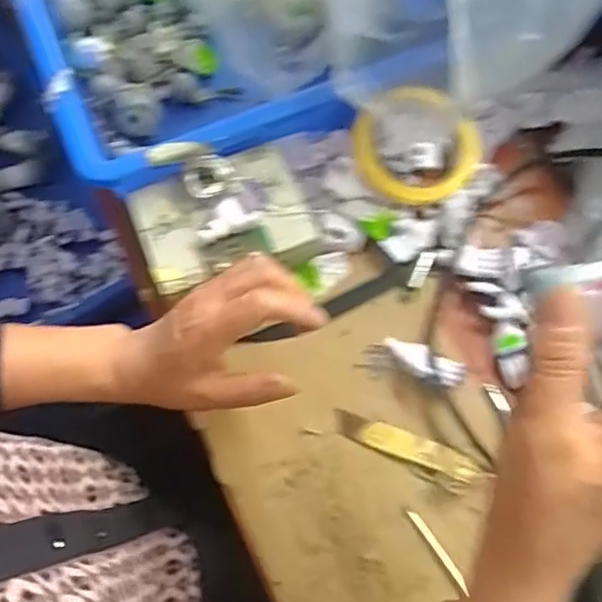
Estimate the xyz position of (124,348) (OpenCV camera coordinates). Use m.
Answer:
(-0.115, 0.031, 0.407)

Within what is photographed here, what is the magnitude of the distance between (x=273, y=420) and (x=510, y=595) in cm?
24.5

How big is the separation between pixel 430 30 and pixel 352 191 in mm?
131

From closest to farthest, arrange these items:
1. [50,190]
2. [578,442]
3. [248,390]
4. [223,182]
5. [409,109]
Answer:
1. [578,442]
2. [248,390]
3. [223,182]
4. [409,109]
5. [50,190]

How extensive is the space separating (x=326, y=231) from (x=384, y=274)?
57 millimetres

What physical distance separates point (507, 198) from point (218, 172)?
0.238 meters

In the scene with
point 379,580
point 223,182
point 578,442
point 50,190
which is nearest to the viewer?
point 578,442

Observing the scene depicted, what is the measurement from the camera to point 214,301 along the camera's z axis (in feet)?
1.221

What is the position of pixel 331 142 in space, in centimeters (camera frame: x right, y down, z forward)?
(2.6, -13.1, 51.9)

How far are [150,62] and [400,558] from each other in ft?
1.530

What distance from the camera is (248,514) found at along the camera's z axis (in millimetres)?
435

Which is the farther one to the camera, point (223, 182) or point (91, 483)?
point (223, 182)

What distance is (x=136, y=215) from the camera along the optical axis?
1.570 feet

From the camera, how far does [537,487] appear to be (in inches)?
9.05

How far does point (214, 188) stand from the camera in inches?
18.16

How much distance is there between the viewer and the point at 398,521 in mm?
432

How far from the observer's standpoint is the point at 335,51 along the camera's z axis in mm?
524

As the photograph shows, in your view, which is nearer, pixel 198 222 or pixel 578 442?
pixel 578 442

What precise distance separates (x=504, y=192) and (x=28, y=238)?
63.3 centimetres

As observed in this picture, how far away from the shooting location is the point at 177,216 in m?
0.473

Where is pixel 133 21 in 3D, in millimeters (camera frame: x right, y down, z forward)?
(-155, -258, 579)

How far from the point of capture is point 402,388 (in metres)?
0.461

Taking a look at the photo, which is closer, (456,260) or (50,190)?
(456,260)
